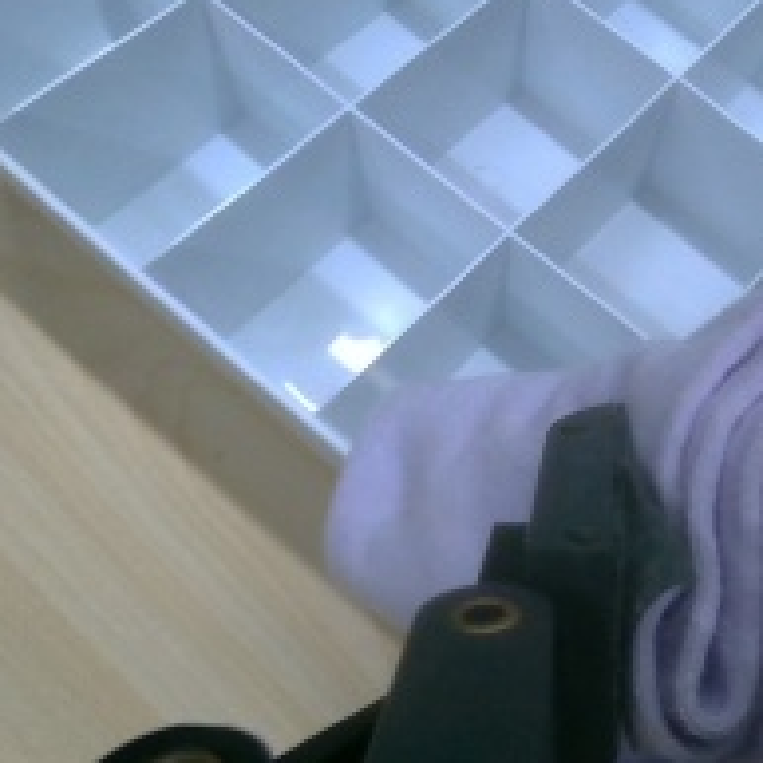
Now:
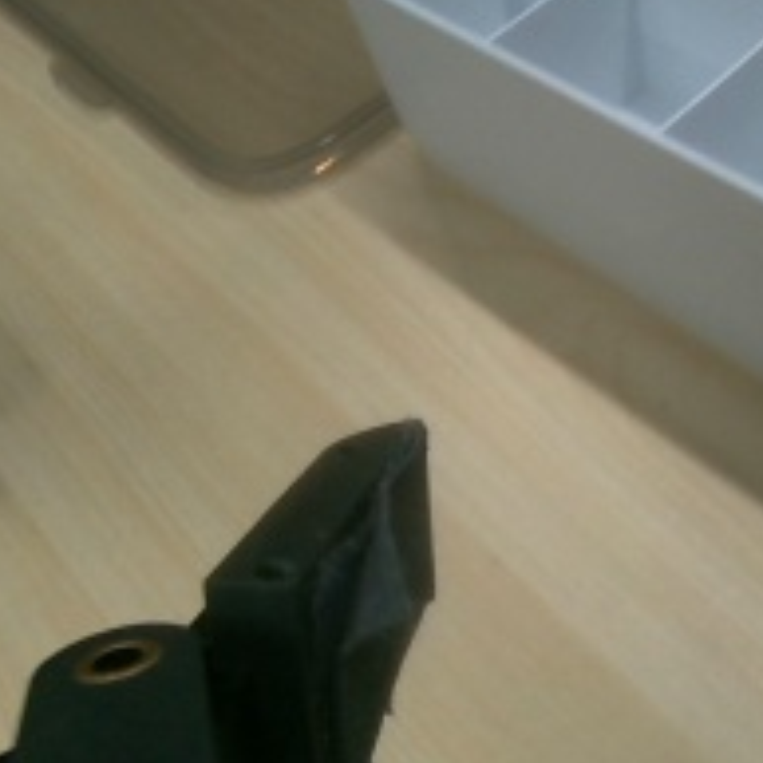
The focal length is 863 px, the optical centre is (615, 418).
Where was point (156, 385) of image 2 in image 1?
out of view
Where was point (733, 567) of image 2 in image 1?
[260, 608]
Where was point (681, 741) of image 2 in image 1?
hidden
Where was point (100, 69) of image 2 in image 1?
out of view
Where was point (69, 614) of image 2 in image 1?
out of view
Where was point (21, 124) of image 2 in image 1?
out of view
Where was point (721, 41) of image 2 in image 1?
[296, 105]
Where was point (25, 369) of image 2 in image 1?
out of view
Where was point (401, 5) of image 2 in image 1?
out of view
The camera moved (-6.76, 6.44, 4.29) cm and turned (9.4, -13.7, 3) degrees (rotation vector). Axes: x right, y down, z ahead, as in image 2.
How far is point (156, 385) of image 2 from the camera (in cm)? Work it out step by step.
In image 1: out of view, so can't triangulate
Depth ≈ 25.7 cm
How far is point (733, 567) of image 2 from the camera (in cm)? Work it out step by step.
In image 1: (260, 608)
Lens distortion: small
With the camera's turn undone = (260, 608) rotated by (-9.4, 13.7, -3) degrees = (486, 759)
Shift in x = 486 - 733 = -247 px
Pixels from centre = 486 - 615 = -129 px
Depth = (focal length * move right - pixels from centre * move ahead) / shift = (863 * (-6.76) - (-129) * 4.29) / (-247) = (-5833.88 - (-553.41)) / (-247) = -5280.47 / (-247) = 21.4 cm
